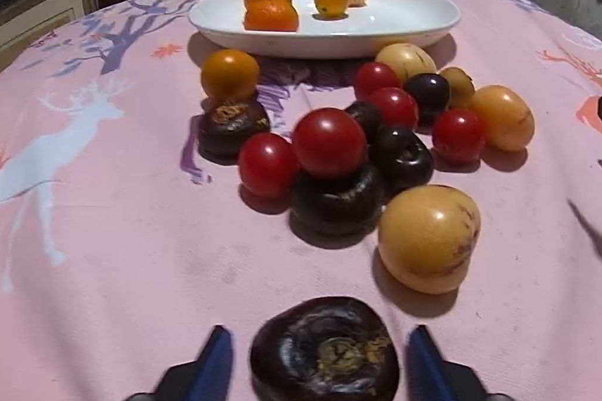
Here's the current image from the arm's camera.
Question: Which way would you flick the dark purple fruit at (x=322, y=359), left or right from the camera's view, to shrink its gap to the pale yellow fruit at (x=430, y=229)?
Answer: Right

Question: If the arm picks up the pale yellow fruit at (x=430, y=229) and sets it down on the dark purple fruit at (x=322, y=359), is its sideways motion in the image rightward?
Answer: No

